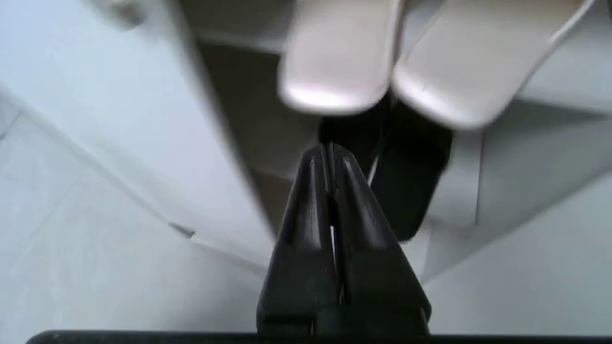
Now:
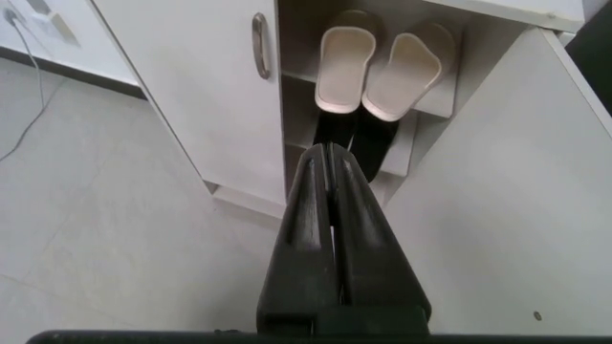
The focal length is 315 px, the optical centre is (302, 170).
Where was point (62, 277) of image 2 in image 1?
out of view
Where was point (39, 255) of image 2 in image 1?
out of view
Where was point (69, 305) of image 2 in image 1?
out of view
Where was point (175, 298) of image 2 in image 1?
out of view
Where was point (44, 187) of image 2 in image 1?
out of view
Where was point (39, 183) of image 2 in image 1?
out of view
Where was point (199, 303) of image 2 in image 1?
out of view
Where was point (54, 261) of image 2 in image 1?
out of view
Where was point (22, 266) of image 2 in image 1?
out of view
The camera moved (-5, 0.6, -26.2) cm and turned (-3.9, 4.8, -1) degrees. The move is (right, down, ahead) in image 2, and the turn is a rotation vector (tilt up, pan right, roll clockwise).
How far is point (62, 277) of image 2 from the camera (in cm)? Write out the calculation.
Same point in image 1: out of view, so can't triangulate
Estimated depth ~ 93.3 cm
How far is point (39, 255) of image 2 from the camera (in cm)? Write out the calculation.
Same point in image 1: out of view, so can't triangulate
Estimated depth ~ 96.1 cm
